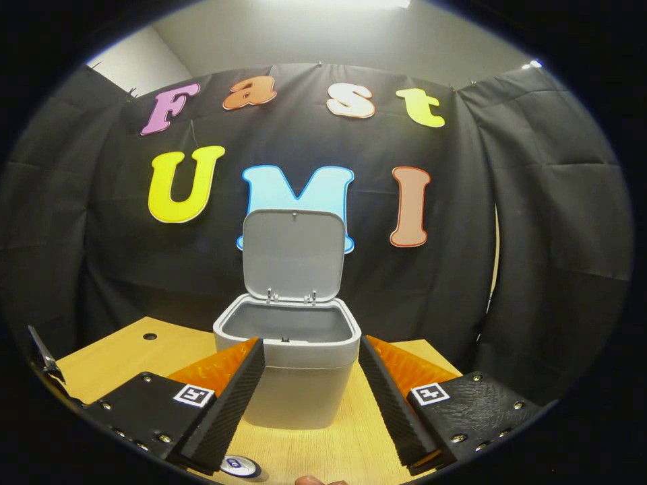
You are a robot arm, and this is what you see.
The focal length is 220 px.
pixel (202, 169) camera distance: 59 centimetres
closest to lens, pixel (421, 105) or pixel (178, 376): pixel (178, 376)
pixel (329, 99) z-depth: 63 centimetres
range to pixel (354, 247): 65 centimetres
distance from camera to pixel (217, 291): 62 centimetres
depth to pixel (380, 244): 66 centimetres
